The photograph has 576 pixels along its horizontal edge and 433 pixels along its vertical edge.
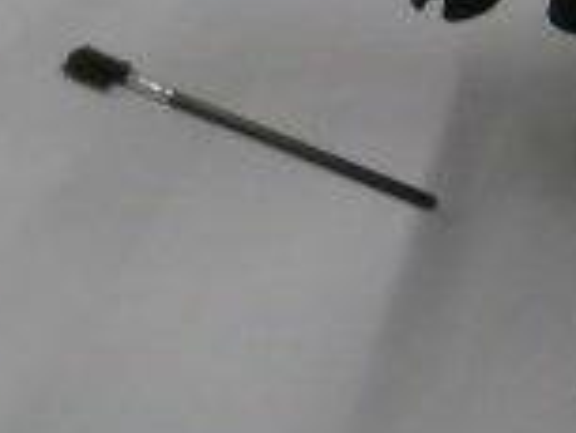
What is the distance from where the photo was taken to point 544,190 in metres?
0.358

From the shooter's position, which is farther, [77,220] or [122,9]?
[122,9]

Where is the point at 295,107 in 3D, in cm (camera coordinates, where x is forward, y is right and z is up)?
(36.0, 0.2, 4.7)

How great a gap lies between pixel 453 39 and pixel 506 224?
5.61 inches

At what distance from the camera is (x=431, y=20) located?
0.451 metres

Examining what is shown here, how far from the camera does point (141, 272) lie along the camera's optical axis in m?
0.264

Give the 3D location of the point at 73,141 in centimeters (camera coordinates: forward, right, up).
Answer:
(30.4, -8.2, 2.9)

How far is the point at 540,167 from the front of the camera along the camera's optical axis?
0.371 meters

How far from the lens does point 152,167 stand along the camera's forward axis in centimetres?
30.5

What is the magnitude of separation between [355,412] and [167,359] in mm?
57

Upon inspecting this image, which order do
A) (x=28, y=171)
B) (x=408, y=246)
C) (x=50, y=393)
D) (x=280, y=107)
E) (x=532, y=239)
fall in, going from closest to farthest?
(x=50, y=393) → (x=28, y=171) → (x=408, y=246) → (x=532, y=239) → (x=280, y=107)

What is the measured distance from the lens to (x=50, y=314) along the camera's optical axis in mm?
242

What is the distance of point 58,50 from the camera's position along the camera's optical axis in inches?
13.67

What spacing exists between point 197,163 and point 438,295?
9.9 cm

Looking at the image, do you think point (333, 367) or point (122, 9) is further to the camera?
point (122, 9)

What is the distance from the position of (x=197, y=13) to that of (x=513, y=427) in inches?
9.51

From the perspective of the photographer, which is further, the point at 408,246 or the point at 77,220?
the point at 408,246

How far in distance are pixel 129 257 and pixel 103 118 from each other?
0.076 metres

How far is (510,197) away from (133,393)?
187 millimetres

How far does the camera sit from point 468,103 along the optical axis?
15.56 inches

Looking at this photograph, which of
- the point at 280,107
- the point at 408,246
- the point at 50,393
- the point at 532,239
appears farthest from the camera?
the point at 280,107

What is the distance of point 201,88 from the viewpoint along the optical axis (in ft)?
1.159

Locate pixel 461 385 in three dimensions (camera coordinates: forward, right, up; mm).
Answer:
(267, 52, -52)
